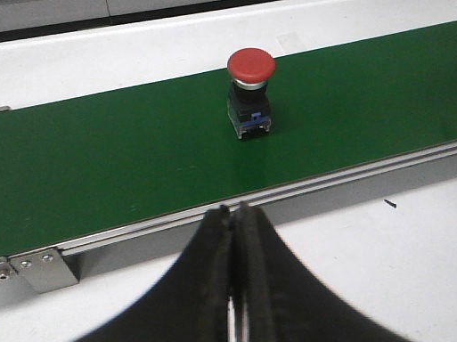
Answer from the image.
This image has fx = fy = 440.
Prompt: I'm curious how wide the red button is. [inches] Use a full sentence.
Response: The true width of the red button is 1.4 inches.

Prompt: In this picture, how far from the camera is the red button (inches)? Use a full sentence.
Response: The red button sits 12.8 inches from the camera.

